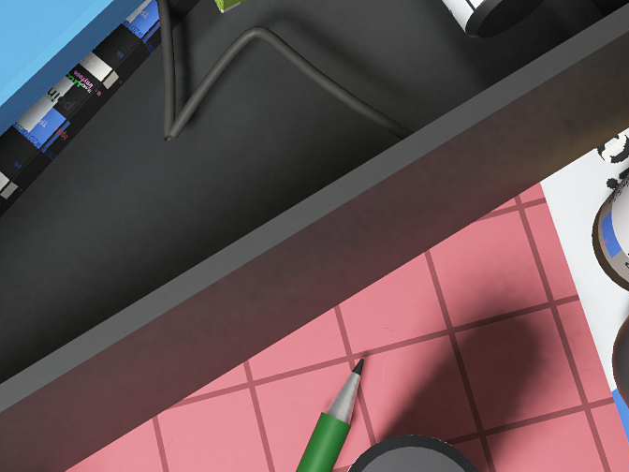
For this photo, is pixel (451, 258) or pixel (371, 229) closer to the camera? pixel (371, 229)
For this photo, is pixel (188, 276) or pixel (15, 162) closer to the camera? pixel (188, 276)
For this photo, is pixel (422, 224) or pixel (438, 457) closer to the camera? pixel (438, 457)
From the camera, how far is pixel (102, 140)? It's about 490 millimeters away.
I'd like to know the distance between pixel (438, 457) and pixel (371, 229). Somewhere around 90 millimeters.
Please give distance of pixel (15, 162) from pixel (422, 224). The distance is about 218 millimeters.
